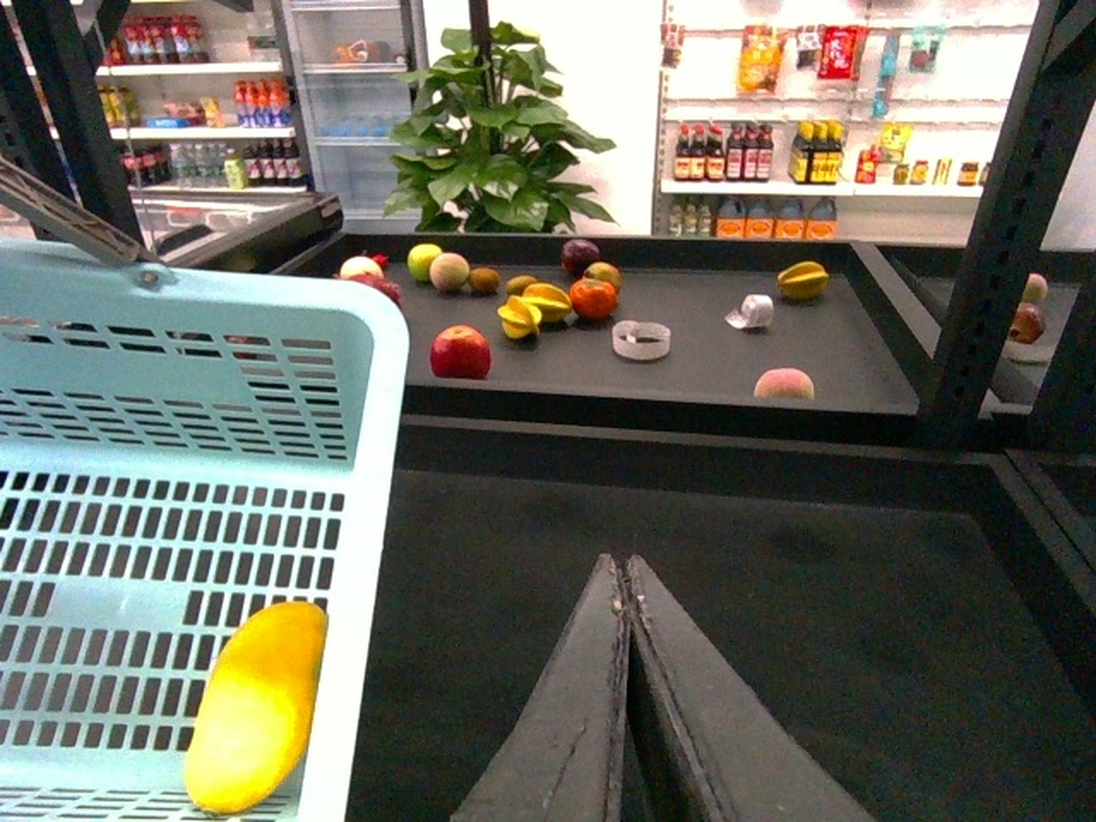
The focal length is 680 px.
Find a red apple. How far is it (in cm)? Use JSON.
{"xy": [463, 350], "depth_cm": 104.7}
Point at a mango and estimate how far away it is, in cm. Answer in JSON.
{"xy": [252, 726], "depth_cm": 36.0}
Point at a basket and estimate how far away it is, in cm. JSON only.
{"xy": [199, 420], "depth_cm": 44.2}
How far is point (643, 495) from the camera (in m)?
0.824
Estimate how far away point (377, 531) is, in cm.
30.0
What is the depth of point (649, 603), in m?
0.086
